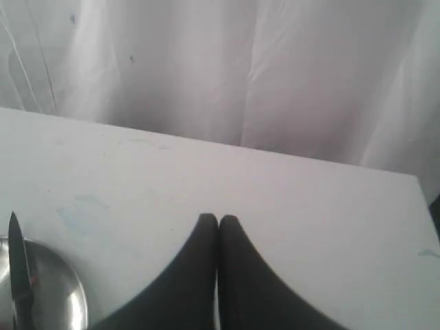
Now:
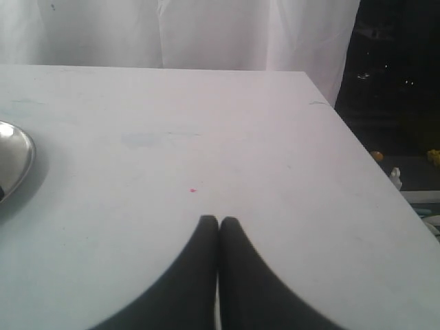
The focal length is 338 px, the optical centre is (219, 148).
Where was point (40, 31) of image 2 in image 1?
[115, 81]
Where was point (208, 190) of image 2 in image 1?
out of view
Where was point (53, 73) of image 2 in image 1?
[124, 138]
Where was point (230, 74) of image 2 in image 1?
[322, 168]
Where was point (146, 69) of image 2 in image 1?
[223, 145]
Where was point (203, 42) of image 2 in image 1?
[295, 115]
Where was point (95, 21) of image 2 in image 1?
[176, 79]
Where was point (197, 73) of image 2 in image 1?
[282, 159]
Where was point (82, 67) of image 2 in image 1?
[155, 131]
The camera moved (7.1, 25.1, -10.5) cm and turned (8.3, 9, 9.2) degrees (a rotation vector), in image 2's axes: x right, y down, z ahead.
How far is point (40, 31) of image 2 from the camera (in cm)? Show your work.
Same point in image 1: (115, 81)
Lens distortion: small
With the camera's turn undone = (115, 81) rotated by (-8.3, -9, -9.2) degrees = (50, 151)
Shift in y = 151 - 31 = 120 px
Pixels from centre = 151 - 148 = 3 px
Depth = (focal length × move down - pixels from centre × move ahead) / shift = (338 × 25.1 - 3 × (-10.5)) / 120 = (8483.8 - (-31.5)) / 120 = 8515.3 / 120 = 71.0 cm
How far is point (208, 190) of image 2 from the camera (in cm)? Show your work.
Same point in image 1: out of view, so can't triangulate
Depth ≈ 39.7 cm
